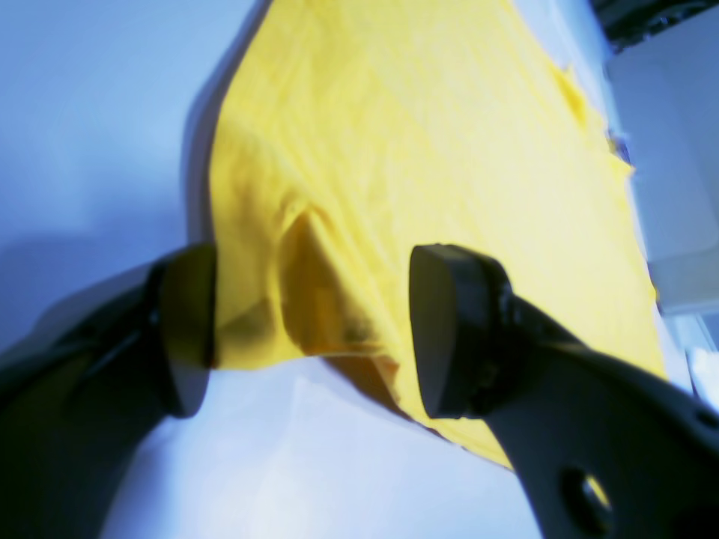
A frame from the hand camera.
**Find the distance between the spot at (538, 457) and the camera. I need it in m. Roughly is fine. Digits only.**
0.08

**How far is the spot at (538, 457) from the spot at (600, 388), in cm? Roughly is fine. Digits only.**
2

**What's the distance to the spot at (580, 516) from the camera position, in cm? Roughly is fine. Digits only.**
7

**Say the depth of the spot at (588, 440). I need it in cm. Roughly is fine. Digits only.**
7

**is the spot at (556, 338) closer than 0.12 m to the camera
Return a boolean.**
true

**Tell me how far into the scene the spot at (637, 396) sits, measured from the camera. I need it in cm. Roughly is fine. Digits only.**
6

